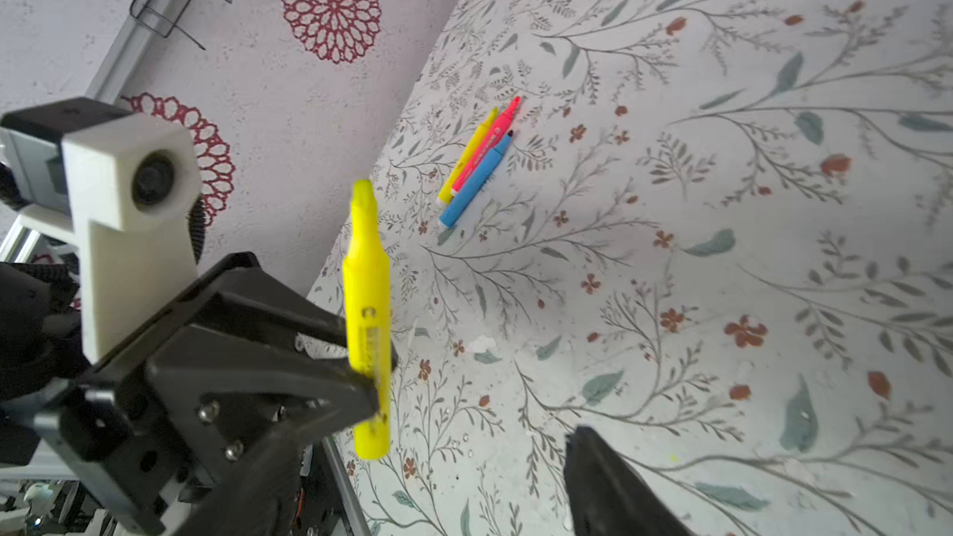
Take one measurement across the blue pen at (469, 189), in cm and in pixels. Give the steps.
Physical size ≈ 11.8 cm
Edge pixels: (444, 225), (512, 132)
Apparent size = √((512 − 444)² + (225 − 132)²) = 115 px
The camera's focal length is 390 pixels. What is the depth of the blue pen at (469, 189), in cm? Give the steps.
Depth = focal length × physical size / apparent size = 390 × 11.8 / 115 = 40.0 cm
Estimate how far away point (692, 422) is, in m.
0.21
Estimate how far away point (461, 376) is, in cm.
33.8
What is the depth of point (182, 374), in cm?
13.7
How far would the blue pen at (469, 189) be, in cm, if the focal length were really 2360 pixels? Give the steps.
Depth = focal length × physical size / apparent size = 2360 × 11.8 / 115 = 242.2 cm
